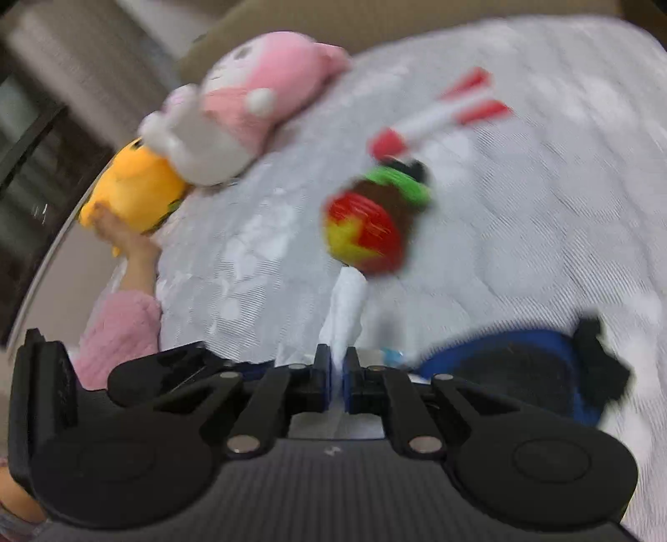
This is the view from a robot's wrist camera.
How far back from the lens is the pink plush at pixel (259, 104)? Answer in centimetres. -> 45.0 cm.
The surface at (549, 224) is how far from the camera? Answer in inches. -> 7.9 in.
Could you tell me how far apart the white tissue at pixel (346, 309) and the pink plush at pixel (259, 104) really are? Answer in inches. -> 17.8 in.
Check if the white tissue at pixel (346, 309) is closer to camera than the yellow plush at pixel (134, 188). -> Yes.
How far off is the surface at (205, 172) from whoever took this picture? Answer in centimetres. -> 52.6 cm.
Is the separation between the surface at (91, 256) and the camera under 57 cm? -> No.
